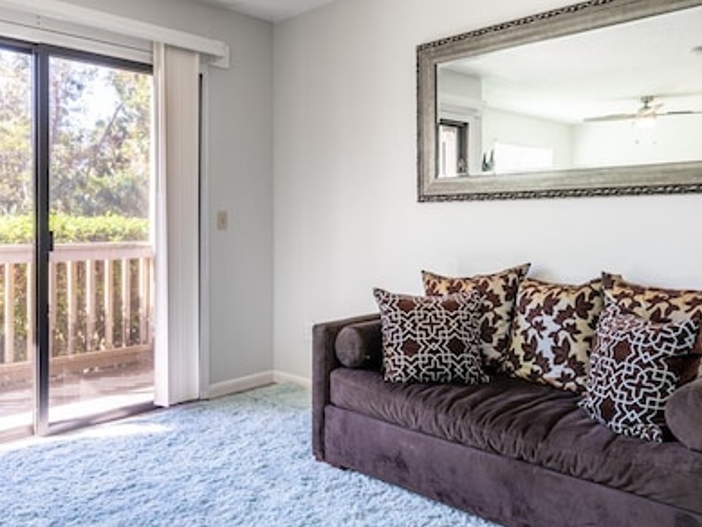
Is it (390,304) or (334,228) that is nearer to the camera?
(390,304)

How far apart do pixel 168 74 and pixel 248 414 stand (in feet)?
6.78

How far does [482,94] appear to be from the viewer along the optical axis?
125 inches

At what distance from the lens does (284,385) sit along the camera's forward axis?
4.22 meters

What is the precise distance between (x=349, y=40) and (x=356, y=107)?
43 cm

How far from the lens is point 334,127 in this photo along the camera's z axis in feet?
12.8

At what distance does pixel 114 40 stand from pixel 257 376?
2.33 metres

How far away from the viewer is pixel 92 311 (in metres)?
3.50

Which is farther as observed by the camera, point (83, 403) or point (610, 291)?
point (83, 403)

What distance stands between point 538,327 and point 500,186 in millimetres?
811

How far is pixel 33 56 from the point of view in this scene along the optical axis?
3.13m

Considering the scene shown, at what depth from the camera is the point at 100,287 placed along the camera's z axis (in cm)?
351

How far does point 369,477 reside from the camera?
2.67 meters

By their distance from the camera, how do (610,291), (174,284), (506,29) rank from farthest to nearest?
(174,284) > (506,29) > (610,291)

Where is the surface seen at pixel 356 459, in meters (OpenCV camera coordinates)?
(0.02, 0.86, 2.69)

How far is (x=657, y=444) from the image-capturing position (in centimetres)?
194

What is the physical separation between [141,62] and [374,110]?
4.64ft

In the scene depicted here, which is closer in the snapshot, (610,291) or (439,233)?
(610,291)

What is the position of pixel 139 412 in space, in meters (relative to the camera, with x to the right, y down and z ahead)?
(-1.26, 0.89, 3.59)

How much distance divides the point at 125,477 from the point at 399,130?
2325 mm

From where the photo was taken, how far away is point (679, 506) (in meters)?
1.84

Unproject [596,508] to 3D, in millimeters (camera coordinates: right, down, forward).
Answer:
(780, 778, 1989)

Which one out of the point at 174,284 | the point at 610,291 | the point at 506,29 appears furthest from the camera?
the point at 174,284
